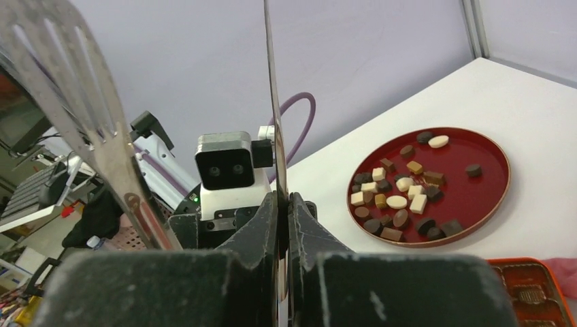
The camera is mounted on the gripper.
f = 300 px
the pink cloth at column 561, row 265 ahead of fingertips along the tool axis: 5 cm
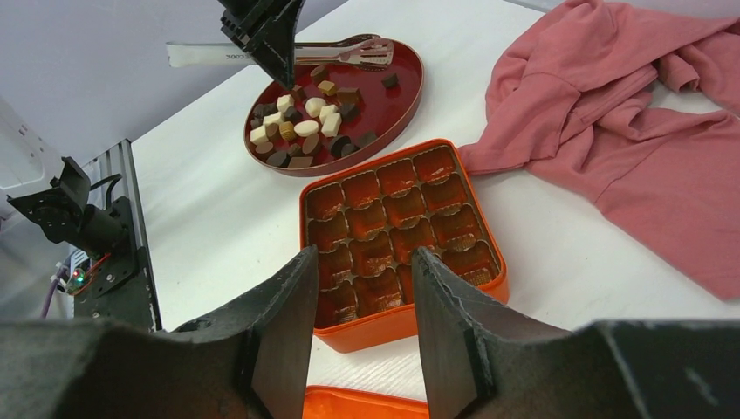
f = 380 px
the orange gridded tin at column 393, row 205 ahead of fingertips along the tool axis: 18 cm
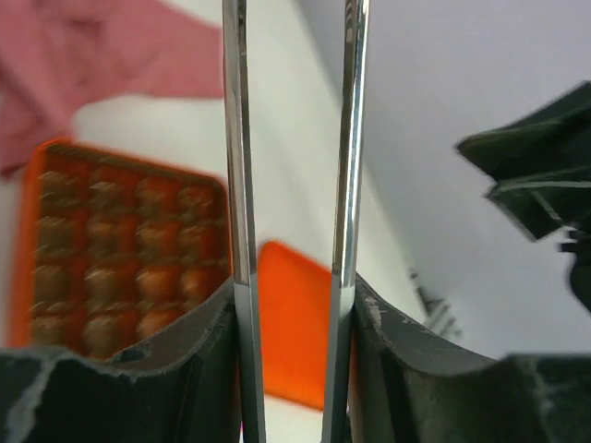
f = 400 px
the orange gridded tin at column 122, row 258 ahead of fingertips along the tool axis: 12 cm
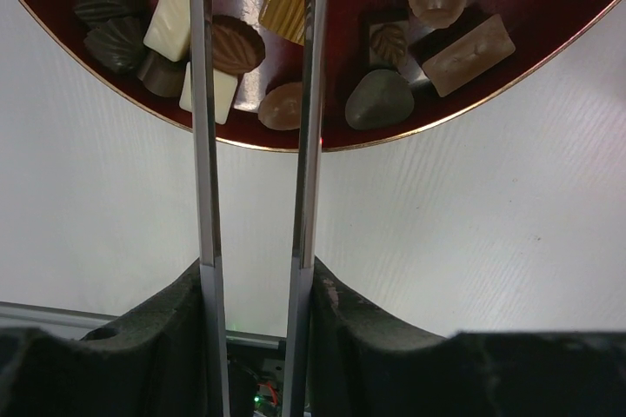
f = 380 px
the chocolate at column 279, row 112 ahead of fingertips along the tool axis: 9 cm
